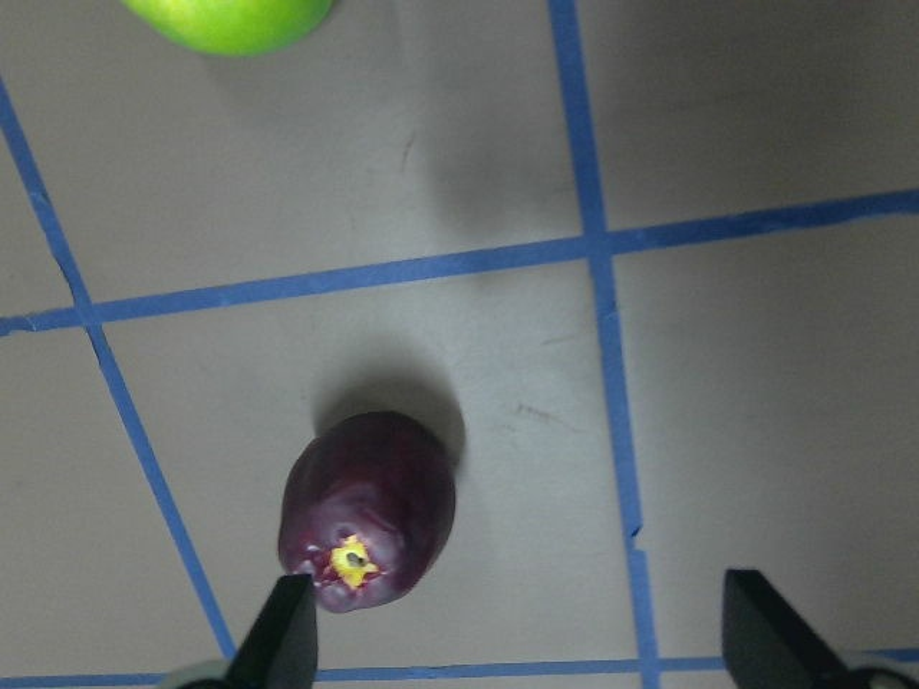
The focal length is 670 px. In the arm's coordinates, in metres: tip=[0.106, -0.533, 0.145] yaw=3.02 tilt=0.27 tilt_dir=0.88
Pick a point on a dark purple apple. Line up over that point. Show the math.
Dark purple apple: at (368, 508)
Going straight down, the gripper lands at: (539, 368)
Error right in the picture ~ -0.061 m
Error up in the picture ~ -0.033 m
Picture right, in the arm's axes = (cos(yaw), sin(yaw)) = (cos(3.02), sin(3.02)) = (-0.993, 0.121)
Picture up, in the arm's axes = (-sin(yaw), cos(yaw)) = (-0.121, -0.993)
Move = error right * picture right + error up * picture up = -0.061 * (-0.993, 0.121) + (-0.033) * (-0.121, -0.993) = (0.065, 0.025) m
Target = tip + move = (0.106, -0.533) + (0.065, 0.025) = (0.171, -0.508) m
Length of the move = sqrt(0.065**2 + 0.025**2) = 0.070 m
Lined up already (within 0.02 m)? 0.070 >= 0.02, so no
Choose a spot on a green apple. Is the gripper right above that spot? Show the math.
Green apple: at (221, 27)
Going straight down, the gripper lands at: (539, 368)
Error right in the picture ~ -0.095 m
Error up in the picture ~ 0.134 m
Picture right, in the arm's axes = (cos(yaw), sin(yaw)) = (cos(3.02), sin(3.02)) = (-0.993, 0.121)
Picture up, in the arm's axes = (-sin(yaw), cos(yaw)) = (-0.121, -0.993)
Move = error right * picture right + error up * picture up = -0.095 * (-0.993, 0.121) + 0.134 * (-0.121, -0.993) = (0.078, -0.145) m
Target = tip + move = (0.106, -0.533) + (0.078, -0.145) = (0.184, -0.678) m
Length of the move = sqrt(0.078**2 + (-0.145)**2) = 0.165 m
Lined up (within 0.02 m)? 0.165 >= 0.02, so no
